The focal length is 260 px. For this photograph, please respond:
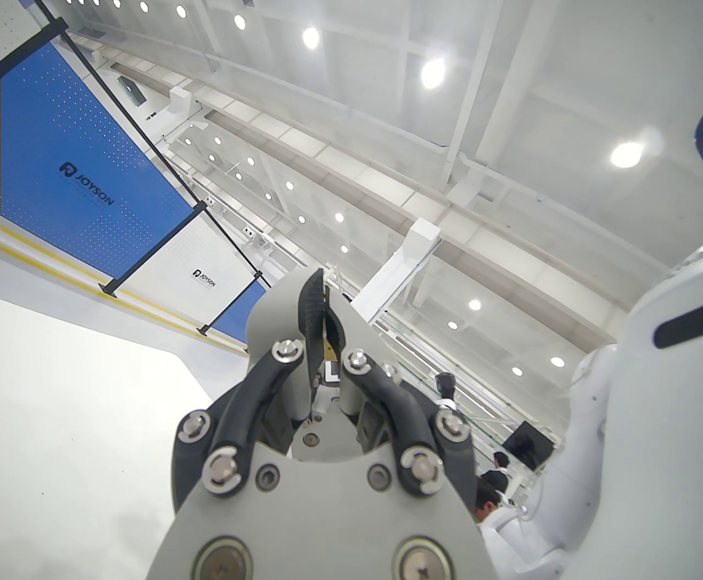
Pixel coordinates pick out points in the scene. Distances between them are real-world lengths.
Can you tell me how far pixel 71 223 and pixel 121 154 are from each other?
0.594 m

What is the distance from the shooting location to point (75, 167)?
154.8 centimetres

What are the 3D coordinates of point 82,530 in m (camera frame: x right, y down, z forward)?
(-0.238, 0.225, 0.215)

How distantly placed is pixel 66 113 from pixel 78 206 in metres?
0.592

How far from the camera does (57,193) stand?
5.084 ft

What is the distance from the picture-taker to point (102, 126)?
153.9cm

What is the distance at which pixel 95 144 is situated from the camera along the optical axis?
156.5 cm

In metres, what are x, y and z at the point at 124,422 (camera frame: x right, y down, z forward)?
(-0.319, 0.197, 0.383)

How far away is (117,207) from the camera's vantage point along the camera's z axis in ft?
6.217

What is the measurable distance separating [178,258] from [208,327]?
1.309 metres

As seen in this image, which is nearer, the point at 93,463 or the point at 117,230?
the point at 93,463

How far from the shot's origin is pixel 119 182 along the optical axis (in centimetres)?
180.4

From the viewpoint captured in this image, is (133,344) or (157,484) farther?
(133,344)

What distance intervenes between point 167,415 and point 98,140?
2013mm

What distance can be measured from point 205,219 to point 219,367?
5.418 ft

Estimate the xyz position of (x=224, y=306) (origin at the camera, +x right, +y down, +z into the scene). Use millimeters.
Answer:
(-1515, 189, 3652)

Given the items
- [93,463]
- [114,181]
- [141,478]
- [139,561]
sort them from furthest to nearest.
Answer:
[114,181]
[141,478]
[93,463]
[139,561]

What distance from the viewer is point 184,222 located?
94.93 inches

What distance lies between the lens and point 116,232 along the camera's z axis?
78.48 inches

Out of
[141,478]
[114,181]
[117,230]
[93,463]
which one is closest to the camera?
[93,463]

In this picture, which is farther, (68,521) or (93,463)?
(93,463)

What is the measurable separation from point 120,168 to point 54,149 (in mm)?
386

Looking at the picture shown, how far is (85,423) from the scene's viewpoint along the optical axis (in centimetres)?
32.3
